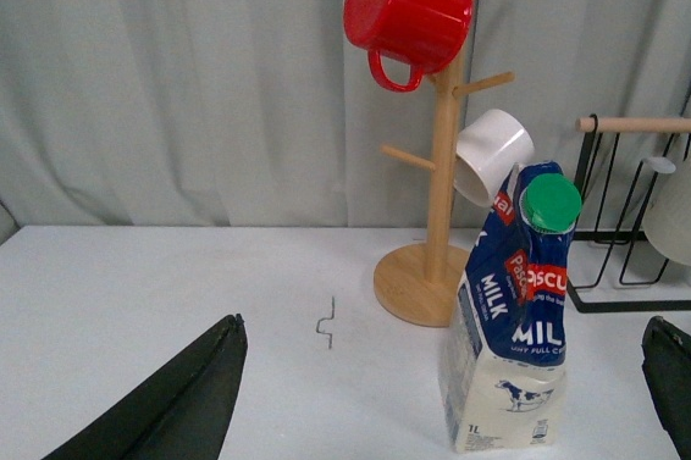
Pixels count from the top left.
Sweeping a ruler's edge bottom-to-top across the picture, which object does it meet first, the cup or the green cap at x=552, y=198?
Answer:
the green cap
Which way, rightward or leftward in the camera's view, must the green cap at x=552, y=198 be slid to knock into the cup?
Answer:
leftward
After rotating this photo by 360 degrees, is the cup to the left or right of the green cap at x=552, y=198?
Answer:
left
